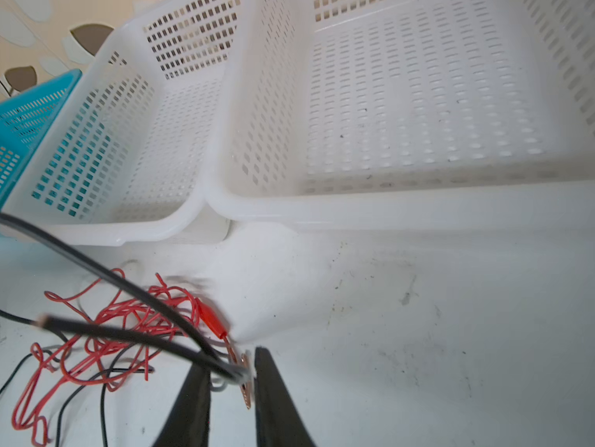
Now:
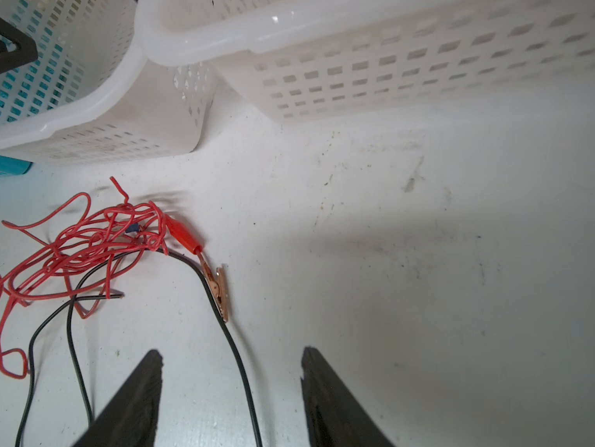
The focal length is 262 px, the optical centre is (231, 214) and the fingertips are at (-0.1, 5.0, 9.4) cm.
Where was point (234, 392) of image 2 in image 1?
out of view
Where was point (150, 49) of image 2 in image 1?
[210, 200]
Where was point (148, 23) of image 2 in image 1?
[210, 179]
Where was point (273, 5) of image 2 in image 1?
[306, 200]
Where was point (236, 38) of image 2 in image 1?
[279, 216]
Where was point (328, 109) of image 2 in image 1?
[338, 229]
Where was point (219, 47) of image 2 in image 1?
[266, 217]
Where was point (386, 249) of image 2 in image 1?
[388, 354]
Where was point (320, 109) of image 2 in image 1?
[332, 229]
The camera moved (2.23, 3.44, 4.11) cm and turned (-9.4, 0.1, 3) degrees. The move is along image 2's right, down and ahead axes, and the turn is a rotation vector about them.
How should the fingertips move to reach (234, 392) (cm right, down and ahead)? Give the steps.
In image 1: out of view, so can't triangulate
Depth by eye ~ 16.0 cm
Right of the camera ~ 0.2 cm
Down from the camera ~ 10.2 cm
From the fingertips = (right, down, depth) - fingertips = (0.2, 10.2, 16.0) - (-0.1, 5.0, 9.4) = (0.3, 5.2, 6.6) cm
Is that point where the fingertips would close? no
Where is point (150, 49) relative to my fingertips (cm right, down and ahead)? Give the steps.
In image 1: (210, 200)
Lens distortion: small, but non-square pixels can throw off triangulation
Depth by eye ~ 11.2 cm
Right of the camera ~ -3.5 cm
Down from the camera ~ -6.6 cm
From the fingertips = (right, down, depth) - fingertips = (-3.5, -6.6, 11.2) - (-0.1, 5.0, 9.4) = (-3.4, -11.6, 1.8) cm
Is that point where the fingertips would close? no
